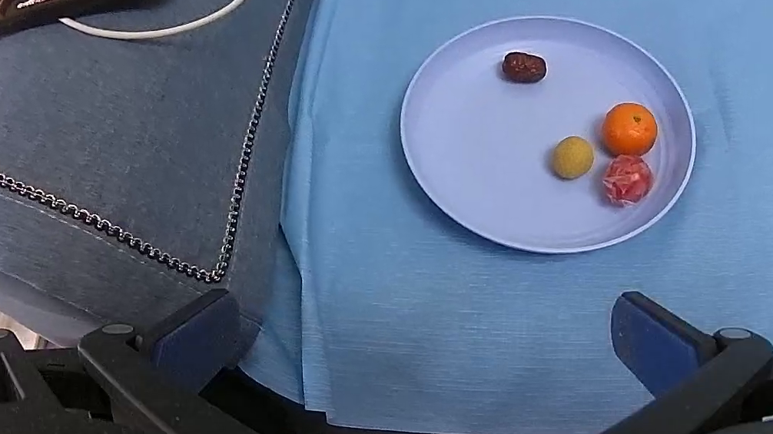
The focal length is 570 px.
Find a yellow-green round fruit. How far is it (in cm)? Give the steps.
Position in the image: (572, 158)
Edge pixels: (551, 168), (592, 147)
Size in pixels = √((592 - 551)² + (168 - 147)²) = 46 px
True size ≈ 3.1 cm
Distance = focal length × true size / size in pixels = 570 × 3.1 / 46 = 38.4 cm
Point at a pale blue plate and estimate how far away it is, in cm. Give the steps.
Position in the image: (446, 136)
Edge pixels: (400, 134), (695, 134)
Size in pixels = 695 - 400 = 295 px
True size ≈ 20.0 cm
Distance = focal length × true size / size in pixels = 570 × 20.0 / 295 = 38.6 cm
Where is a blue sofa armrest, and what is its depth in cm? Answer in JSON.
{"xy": [139, 120], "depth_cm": 26.8}
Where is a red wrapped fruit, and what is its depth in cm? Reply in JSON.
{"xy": [627, 181], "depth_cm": 34.0}
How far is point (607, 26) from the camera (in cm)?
45.9
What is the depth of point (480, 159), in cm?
38.4
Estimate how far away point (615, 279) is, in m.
0.33
